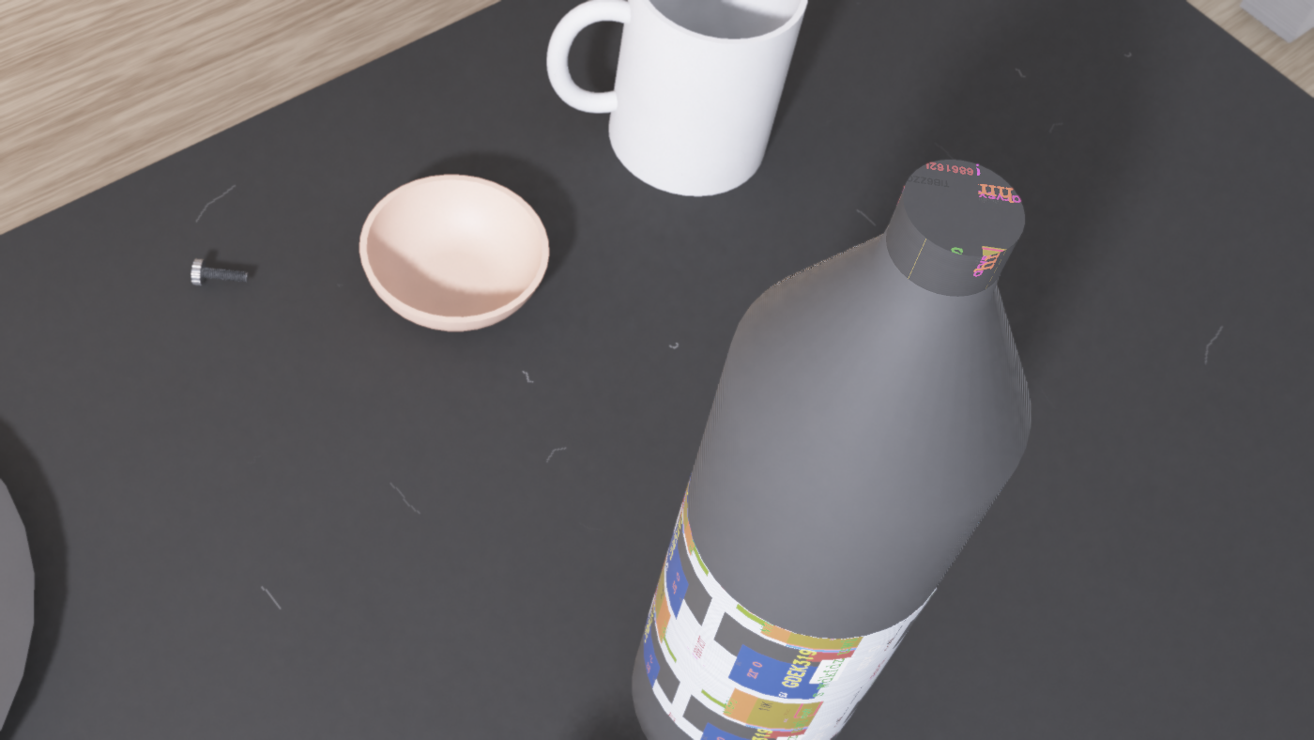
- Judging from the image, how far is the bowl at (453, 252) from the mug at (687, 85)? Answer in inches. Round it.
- ~5 inches
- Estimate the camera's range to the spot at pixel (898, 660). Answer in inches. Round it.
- ~25 inches
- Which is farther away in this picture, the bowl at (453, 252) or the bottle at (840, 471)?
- the bowl
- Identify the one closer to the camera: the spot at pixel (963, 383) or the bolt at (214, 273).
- the spot at pixel (963, 383)
